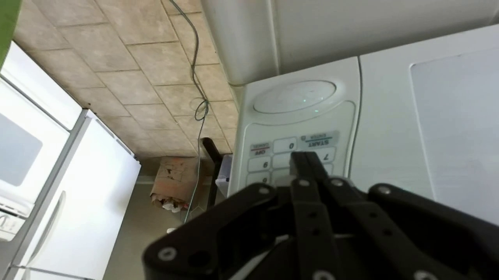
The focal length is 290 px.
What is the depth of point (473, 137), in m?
0.158
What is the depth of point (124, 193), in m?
2.477
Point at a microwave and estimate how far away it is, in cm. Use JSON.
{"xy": [390, 110], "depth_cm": 18.2}
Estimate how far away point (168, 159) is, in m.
2.643
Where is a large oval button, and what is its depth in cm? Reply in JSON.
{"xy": [290, 97], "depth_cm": 21.5}
